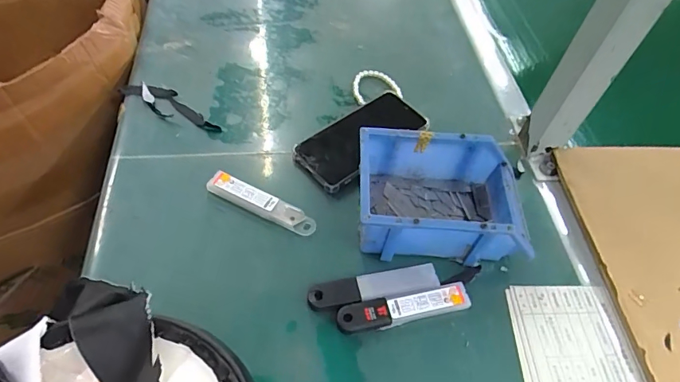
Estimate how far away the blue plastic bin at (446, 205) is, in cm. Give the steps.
Opposite edges: (359, 198), (520, 199)
Real size across the view: about 16.6 cm
Size in pixels = sqrt((520 - 359)^2 + (199 - 198)^2) = 161 px
Focal length: about 450 px
Distance from the camera = focal length * real size / size in pixels = 450 * 16.6 / 161 = 46.4 cm
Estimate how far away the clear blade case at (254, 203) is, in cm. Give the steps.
Opposite edges: (209, 179), (316, 230)
Real size across the view: about 12.7 cm
Size in pixels = sqrt((316 - 209)^2 + (230 - 179)^2) = 119 px
Distance from the camera = focal length * real size / size in pixels = 450 * 12.7 / 119 = 48.0 cm
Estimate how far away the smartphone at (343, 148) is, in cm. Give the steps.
Opposite edges: (310, 174), (408, 103)
Real size across the view: about 14.6 cm
Size in pixels = sqrt((408 - 310)^2 + (174 - 103)^2) = 121 px
Distance from the camera = focal length * real size / size in pixels = 450 * 14.6 / 121 = 54.3 cm
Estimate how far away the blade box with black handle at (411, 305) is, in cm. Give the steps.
Opposite edges: (336, 322), (468, 296)
Real size across the view: about 12.7 cm
Size in pixels = sqrt((468 - 336)^2 + (322 - 296)^2) = 135 px
Distance from the camera = focal length * real size / size in pixels = 450 * 12.7 / 135 = 42.3 cm
